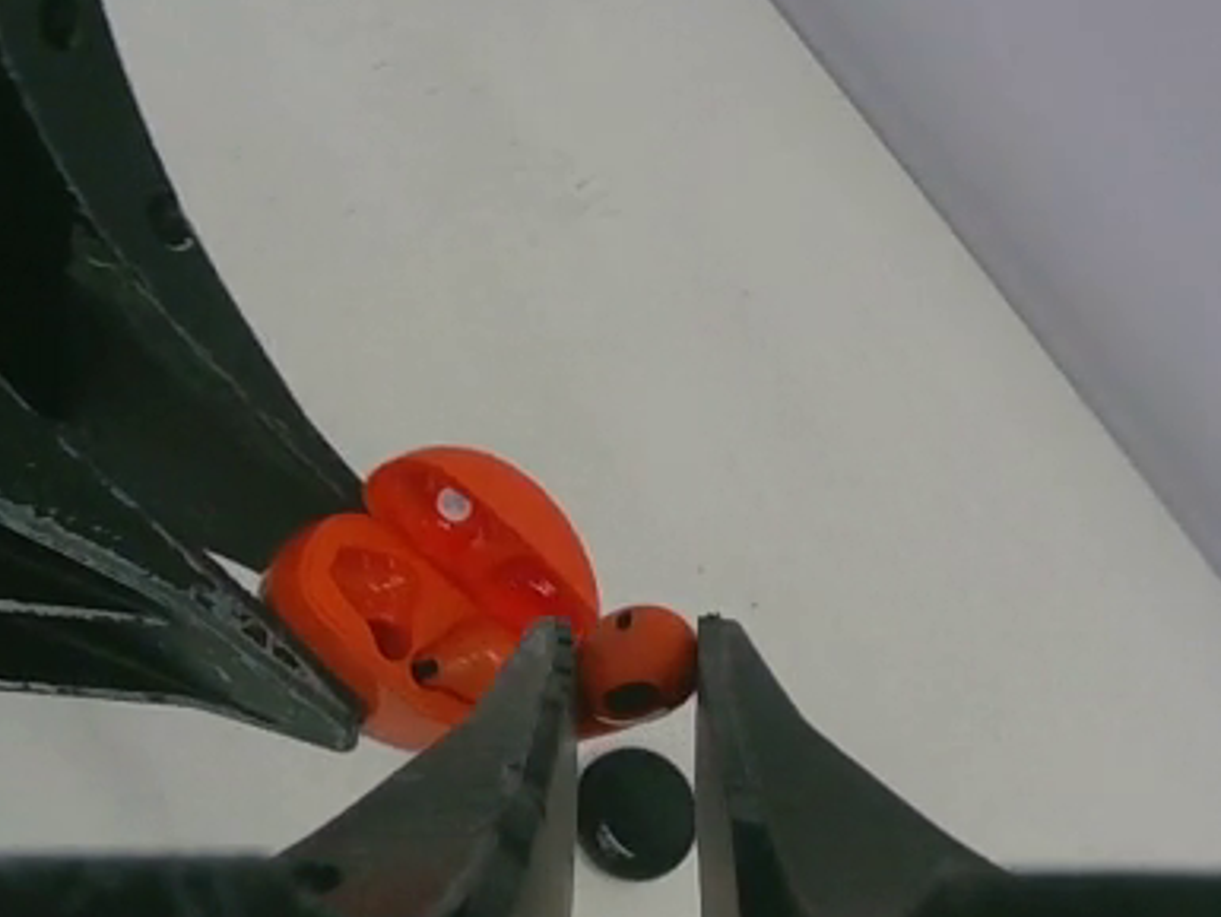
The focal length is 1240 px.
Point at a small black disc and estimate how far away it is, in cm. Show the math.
Pixel: (642, 813)
Edge pixels: (635, 747), (635, 880)
Span in the image = 880 - 747 = 133 px
Actual span ~ 4.8 cm
Distance from the camera = focal length * actual span / span in the image = 1240 * 4.8 / 133 = 44.8 cm
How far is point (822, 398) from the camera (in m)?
0.62
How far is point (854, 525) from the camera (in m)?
0.59
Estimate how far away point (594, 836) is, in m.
0.44
